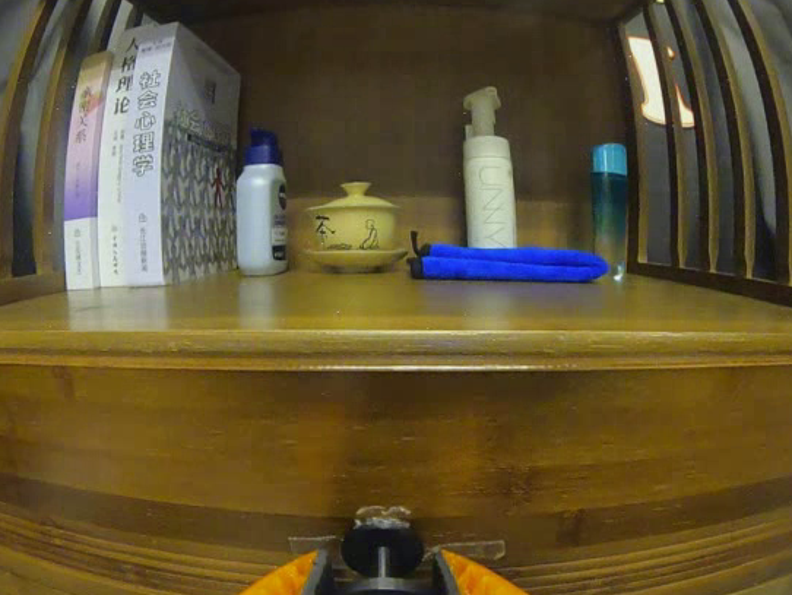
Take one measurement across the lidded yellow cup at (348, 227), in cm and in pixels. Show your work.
Actual span ≈ 7.0 cm
Opposite edges: (310, 227), (396, 227)
Span in the image = 396 − 310 = 86 px
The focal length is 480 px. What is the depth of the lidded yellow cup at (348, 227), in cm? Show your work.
Depth = focal length × actual span ÷ span in the image = 480 × 7.0 ÷ 86 = 39.1 cm
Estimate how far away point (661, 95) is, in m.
0.35
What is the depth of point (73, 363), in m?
0.16
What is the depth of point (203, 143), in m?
0.36
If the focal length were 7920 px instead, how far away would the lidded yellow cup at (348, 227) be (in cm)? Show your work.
Depth = focal length × actual span ÷ span in the image = 7920 × 7.0 ÷ 86 = 644.7 cm
